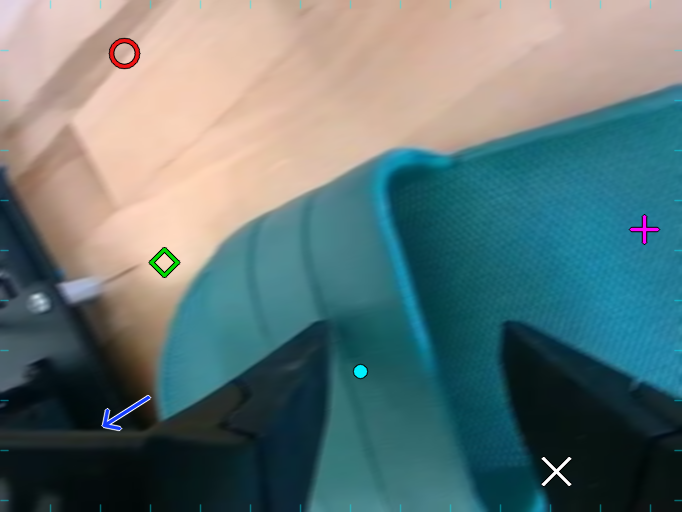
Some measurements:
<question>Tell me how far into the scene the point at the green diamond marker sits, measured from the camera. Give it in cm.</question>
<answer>21.0</answer>
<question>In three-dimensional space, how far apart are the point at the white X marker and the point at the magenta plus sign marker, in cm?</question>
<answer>7.4</answer>
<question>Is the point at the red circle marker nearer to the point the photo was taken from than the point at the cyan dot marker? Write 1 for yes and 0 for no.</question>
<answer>0</answer>
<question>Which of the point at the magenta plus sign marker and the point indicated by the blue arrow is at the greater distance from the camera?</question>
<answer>point indicated by the blue arrow</answer>
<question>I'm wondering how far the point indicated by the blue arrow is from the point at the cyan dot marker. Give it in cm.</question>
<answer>16.8</answer>
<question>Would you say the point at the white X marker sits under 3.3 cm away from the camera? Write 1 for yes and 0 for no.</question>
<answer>0</answer>
